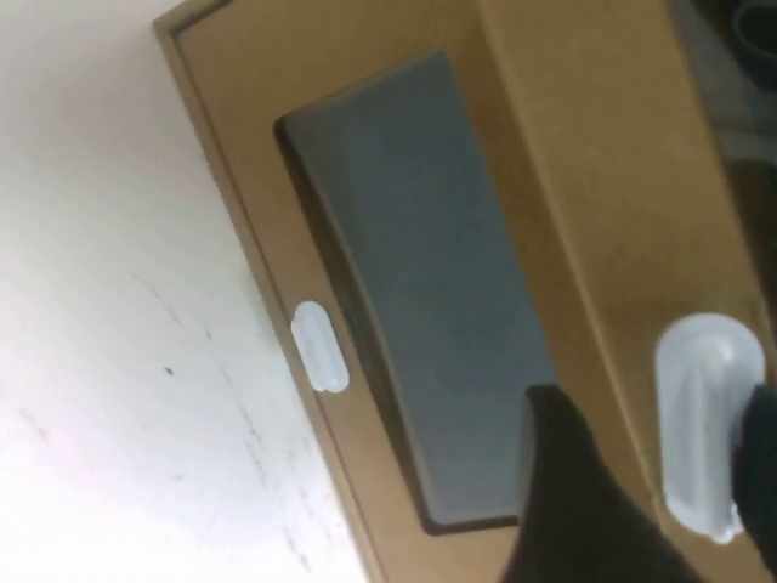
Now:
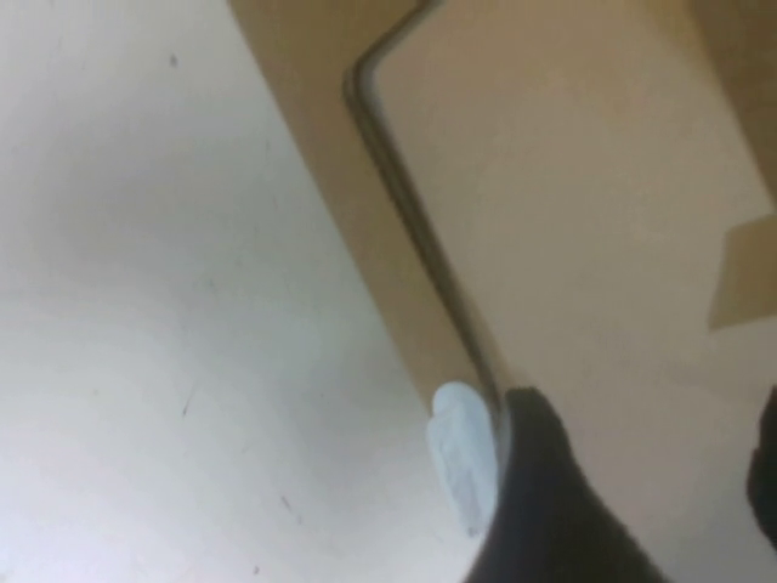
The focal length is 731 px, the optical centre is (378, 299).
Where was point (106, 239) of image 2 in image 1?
out of view
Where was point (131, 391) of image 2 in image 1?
out of view
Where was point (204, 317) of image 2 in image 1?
out of view
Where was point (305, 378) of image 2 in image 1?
out of view
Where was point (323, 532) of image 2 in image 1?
out of view
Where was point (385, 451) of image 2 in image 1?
out of view
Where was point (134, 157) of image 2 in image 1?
out of view
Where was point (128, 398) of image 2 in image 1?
out of view
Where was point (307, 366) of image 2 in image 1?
out of view
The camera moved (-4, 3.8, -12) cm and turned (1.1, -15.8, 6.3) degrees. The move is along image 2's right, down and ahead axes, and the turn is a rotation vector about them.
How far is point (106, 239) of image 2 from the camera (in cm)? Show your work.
Match in image 1: out of view, so can't triangulate
Depth ≈ 24.5 cm
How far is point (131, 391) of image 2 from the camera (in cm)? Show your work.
Match in image 1: out of view, so can't triangulate
Depth ≈ 23.2 cm
